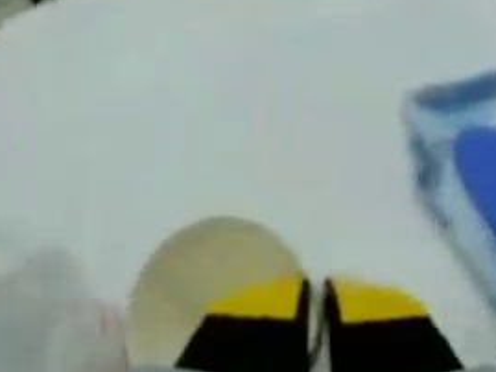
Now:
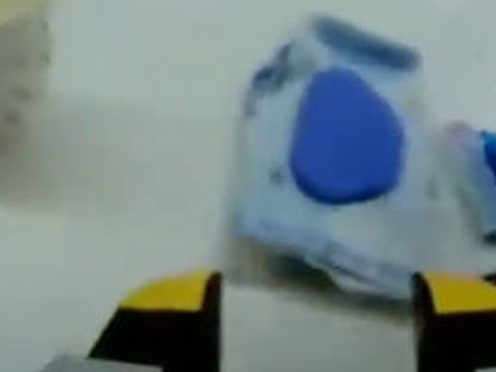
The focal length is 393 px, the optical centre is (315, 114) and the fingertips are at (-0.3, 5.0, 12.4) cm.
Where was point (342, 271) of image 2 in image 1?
out of view
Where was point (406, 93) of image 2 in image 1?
out of view
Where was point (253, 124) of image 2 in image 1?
[453, 228]
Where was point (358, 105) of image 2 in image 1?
out of view
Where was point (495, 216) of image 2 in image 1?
out of view
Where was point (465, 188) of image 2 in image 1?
out of view
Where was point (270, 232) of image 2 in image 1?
out of view
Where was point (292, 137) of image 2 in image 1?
[480, 213]
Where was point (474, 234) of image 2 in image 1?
out of view
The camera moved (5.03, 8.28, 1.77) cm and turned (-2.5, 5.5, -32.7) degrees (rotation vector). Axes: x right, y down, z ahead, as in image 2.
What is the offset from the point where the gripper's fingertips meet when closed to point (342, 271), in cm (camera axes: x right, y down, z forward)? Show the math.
Same point in image 1: out of view, so can't triangulate
Depth ~ 16.9 cm
Right of the camera ~ 1.2 cm
Down from the camera ~ 7.2 cm
Offset = (right, down, depth) - fingertips = (1.2, 7.2, 16.9) - (-0.3, 5.0, 12.4) = (1.5, 2.2, 4.5) cm
Between the fingers? no
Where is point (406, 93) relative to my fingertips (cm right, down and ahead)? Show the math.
Same point in image 1: out of view, so can't triangulate
Depth ~ 29.7 cm
Right of the camera ~ 7.0 cm
Down from the camera ~ -1.7 cm
Offset = (right, down, depth) - fingertips = (7.0, -1.7, 29.7) - (-0.3, 5.0, 12.4) = (7.3, -6.7, 17.3) cm
Between the fingers? no
